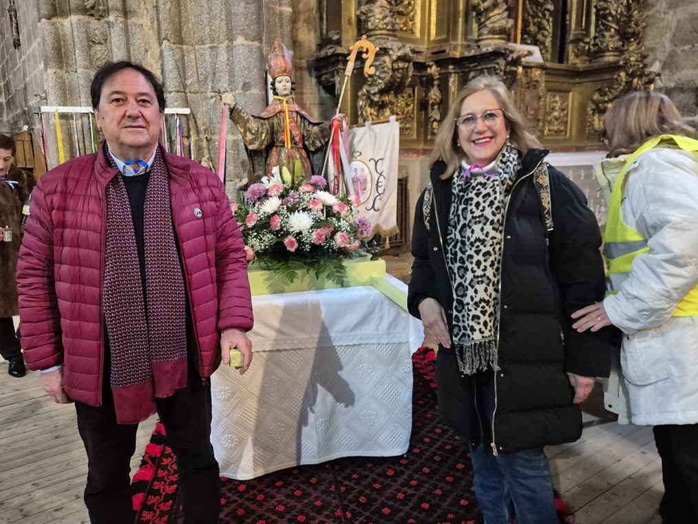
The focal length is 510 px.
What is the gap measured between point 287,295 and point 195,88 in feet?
9.40

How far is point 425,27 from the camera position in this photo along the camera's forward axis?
16.6 feet

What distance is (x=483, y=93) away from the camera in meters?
1.65

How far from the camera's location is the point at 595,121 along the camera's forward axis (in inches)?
238

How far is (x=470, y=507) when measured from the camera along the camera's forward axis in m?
2.38

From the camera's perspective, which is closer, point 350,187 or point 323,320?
point 323,320

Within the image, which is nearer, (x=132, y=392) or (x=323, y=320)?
(x=132, y=392)

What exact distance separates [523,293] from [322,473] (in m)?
1.57

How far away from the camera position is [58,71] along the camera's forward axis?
14.0ft

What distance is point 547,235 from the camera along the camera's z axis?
5.26ft

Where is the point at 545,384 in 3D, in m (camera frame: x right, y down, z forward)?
(0.61, 0.38, 1.63)

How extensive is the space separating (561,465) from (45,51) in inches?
192

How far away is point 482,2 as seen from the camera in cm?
477

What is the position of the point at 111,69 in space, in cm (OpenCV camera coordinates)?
(-74, -60, 155)

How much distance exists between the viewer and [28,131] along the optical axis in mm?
6975

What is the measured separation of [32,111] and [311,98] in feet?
12.3

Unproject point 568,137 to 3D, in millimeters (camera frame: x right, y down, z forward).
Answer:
(2557, -1457, 6041)

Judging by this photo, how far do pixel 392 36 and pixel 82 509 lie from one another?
424 cm

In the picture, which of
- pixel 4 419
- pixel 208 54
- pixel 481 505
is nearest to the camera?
pixel 481 505

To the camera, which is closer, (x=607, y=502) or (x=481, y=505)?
(x=481, y=505)

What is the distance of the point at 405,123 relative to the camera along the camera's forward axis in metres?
4.95

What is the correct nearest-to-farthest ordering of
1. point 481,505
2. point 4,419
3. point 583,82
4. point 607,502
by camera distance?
point 481,505, point 607,502, point 4,419, point 583,82

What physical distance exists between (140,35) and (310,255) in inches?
120
